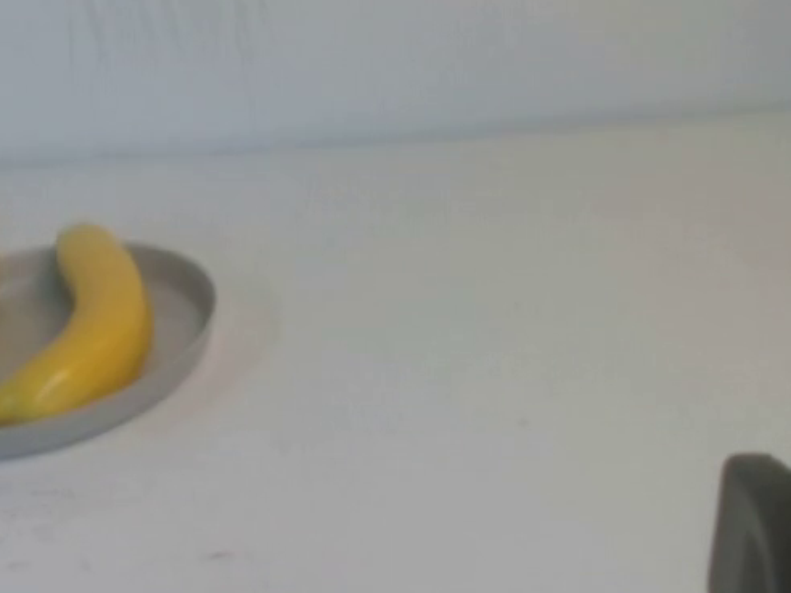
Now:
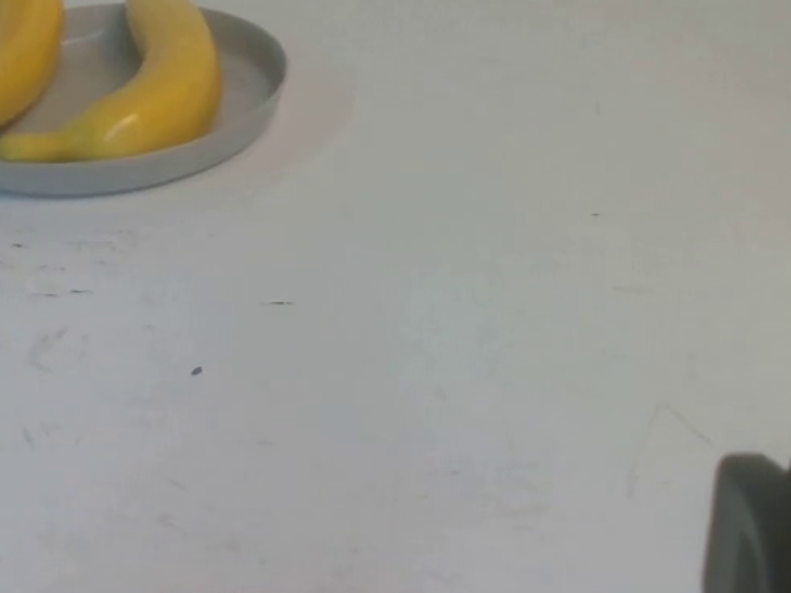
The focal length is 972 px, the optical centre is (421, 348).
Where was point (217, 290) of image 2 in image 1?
[155, 545]
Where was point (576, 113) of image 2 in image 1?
[498, 314]
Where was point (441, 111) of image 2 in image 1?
[369, 325]
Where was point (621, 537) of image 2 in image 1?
out of view
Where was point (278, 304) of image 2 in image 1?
[218, 554]
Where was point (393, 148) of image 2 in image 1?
[324, 369]
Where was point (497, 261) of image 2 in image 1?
[433, 481]
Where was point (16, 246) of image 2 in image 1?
out of view
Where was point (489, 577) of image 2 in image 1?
out of view
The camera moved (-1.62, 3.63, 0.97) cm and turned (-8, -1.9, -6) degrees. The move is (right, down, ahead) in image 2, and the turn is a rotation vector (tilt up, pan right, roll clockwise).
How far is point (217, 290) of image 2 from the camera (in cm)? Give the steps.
Same point in image 1: (155, 545)
Lens distortion: small
With the camera's turn undone = (155, 545) rotated by (8, 1.9, 6) degrees = (182, 380)
Parallax in y = 380 - 290 = 90 px
Pixels from centre = 380 - 348 = 32 px
Depth = (focal length · move down - pixels from centre · move ahead) / parallax = (972 · 3.63 - 32 · 0.97) / 90 = (3528.36 - 31.04) / 90 = 3497.32 / 90 = 38.9 cm
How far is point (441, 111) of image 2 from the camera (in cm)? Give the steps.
Same point in image 1: (369, 325)
Lens distortion: small
With the camera's turn undone = (369, 325) rotated by (8, 1.9, 6) degrees = (411, 184)
Parallax in y = 184 - 111 = 73 px
Pixels from centre = 184 - 348 = -164 px
Depth = (focal length · move down - pixels from centre · move ahead) / parallax = (972 · 3.63 - (-164) · 0.97) / 73 = (3528.36 - (-159.08)) / 73 = 3687.44 / 73 = 50.5 cm
